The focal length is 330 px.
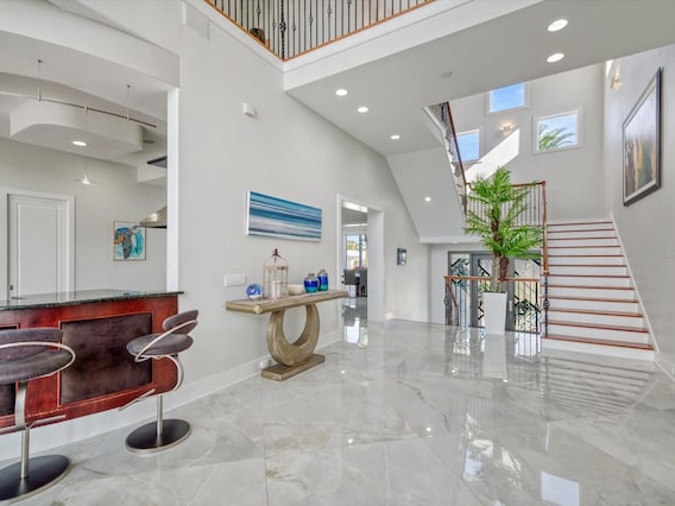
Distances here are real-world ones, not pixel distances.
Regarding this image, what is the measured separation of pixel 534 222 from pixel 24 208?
9967 mm

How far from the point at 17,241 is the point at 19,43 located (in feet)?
11.1

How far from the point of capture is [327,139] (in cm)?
523

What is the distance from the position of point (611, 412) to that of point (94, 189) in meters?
7.22

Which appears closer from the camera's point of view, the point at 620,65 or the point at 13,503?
the point at 13,503

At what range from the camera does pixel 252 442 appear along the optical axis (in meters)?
2.40

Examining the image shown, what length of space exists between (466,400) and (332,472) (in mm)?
1614

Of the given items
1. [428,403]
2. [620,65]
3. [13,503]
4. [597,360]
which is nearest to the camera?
[13,503]

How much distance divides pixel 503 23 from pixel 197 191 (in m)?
3.24

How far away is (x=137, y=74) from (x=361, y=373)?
12.1ft

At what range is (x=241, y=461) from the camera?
2178mm

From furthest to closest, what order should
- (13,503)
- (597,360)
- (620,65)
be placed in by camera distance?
(620,65)
(597,360)
(13,503)

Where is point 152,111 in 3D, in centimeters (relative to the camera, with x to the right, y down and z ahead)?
(-194, -148, 341)

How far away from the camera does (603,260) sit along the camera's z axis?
20.0ft

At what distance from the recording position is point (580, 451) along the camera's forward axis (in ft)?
7.66

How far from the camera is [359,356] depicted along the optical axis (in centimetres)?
449

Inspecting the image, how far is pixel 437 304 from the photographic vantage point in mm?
9849

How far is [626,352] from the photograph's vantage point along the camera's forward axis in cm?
452

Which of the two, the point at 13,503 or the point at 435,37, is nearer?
the point at 13,503

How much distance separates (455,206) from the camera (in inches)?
296

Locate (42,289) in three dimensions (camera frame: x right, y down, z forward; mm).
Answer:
(-4371, 537, 4762)

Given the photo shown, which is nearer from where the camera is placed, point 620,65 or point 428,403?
point 428,403

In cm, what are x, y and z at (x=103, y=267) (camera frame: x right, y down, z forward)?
(-393, 25, 544)
